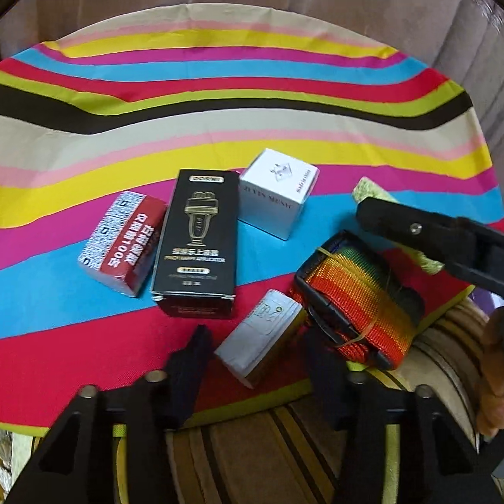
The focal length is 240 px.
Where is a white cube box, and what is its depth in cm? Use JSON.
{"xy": [277, 182], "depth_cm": 13.7}
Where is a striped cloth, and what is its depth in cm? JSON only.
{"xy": [92, 114], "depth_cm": 21.1}
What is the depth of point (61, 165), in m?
0.18
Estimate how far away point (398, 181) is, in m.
0.23
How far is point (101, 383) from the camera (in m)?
0.11
